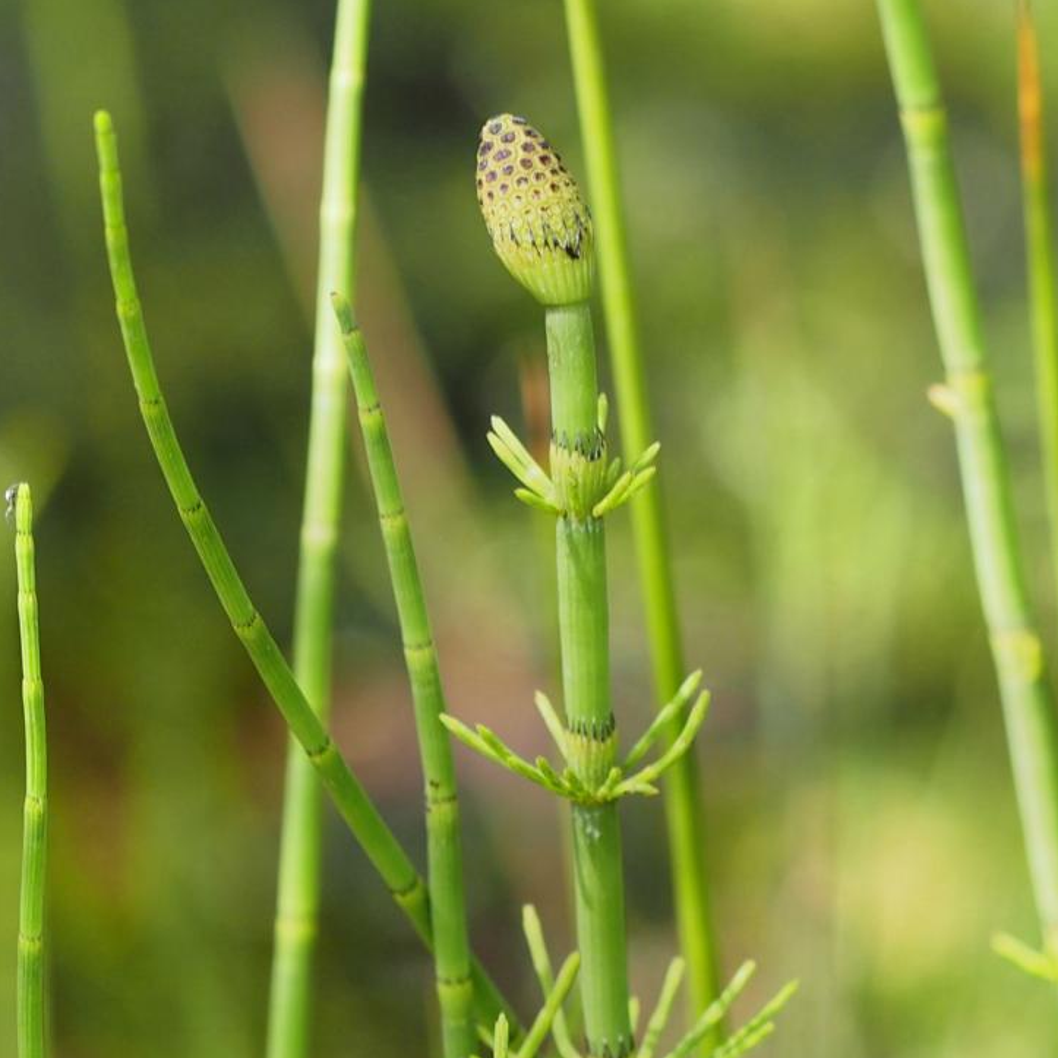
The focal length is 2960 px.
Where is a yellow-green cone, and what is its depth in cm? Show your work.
Pixel: (534, 212)
Edges: (496, 116), (572, 305)
Size in the image = sqrt((572 - 496)**2 + (305 - 116)**2) = 204 px
Physical size ~ 1.8 cm
Distance = focal length * physical size / size in the image = 2960 * 1.8 / 204 = 26.1 cm
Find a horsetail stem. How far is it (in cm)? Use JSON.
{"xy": [600, 894], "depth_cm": 27.0}
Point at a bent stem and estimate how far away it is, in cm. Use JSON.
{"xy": [442, 944], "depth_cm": 27.8}
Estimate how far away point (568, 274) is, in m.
0.258
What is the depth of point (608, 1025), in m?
0.274
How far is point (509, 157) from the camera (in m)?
0.260
